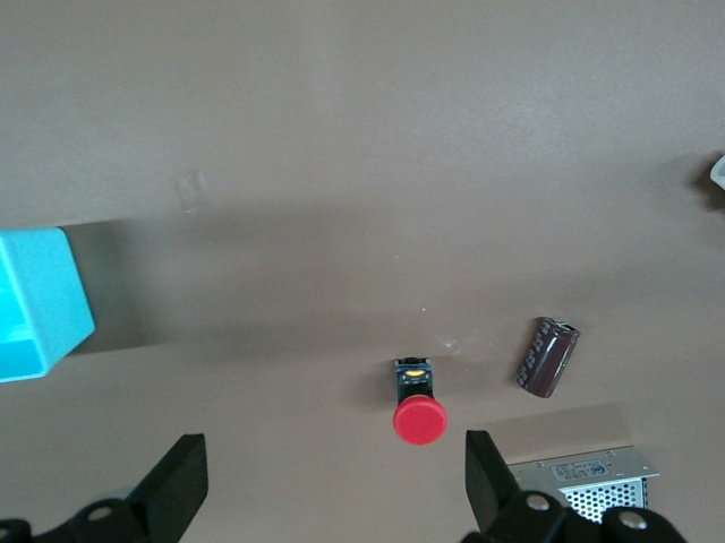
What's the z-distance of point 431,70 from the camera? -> 32.4 cm
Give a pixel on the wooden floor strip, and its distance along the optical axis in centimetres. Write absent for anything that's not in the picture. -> absent
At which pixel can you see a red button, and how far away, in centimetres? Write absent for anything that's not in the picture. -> 420,420, 31.2 cm
